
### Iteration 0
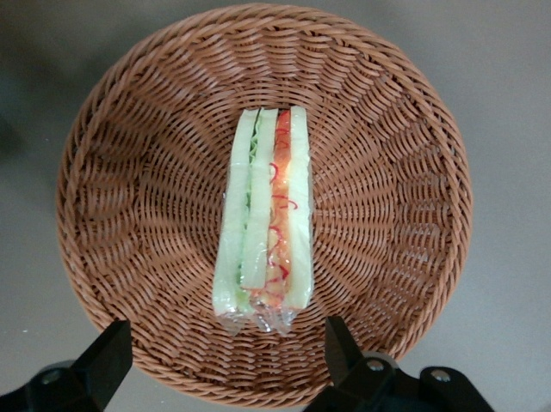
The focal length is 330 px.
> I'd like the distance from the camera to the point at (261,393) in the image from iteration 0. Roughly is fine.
26 centimeters
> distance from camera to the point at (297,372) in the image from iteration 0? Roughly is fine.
28 centimeters

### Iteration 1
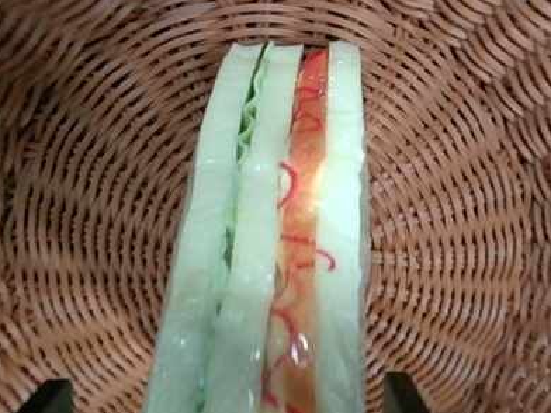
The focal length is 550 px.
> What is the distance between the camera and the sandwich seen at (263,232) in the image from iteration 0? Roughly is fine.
18 centimeters
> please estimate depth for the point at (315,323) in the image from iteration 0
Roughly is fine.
30 centimeters

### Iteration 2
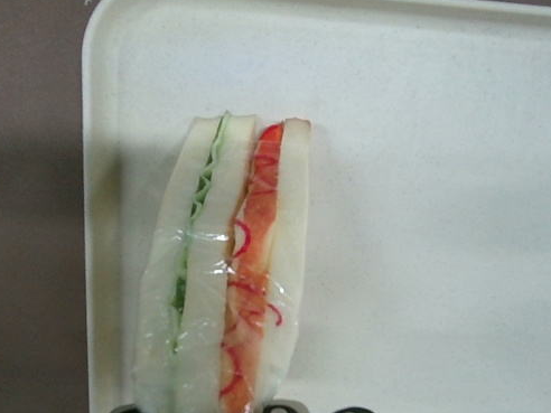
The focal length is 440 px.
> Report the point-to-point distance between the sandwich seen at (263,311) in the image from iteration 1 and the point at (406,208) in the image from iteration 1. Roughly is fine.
11 centimeters
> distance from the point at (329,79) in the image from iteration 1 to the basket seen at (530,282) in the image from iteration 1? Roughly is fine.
13 centimeters
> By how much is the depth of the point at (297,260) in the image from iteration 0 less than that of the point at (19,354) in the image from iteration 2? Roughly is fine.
3 centimeters
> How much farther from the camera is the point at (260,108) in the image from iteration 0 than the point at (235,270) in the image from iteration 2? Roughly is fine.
12 centimeters
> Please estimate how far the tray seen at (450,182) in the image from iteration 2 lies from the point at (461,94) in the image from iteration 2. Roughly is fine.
4 centimeters
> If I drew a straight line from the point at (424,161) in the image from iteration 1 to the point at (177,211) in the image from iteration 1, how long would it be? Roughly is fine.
10 centimeters
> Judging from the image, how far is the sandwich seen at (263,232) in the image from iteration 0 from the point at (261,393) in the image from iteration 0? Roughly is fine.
16 centimeters
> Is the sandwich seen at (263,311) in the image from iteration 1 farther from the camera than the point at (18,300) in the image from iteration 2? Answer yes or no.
no
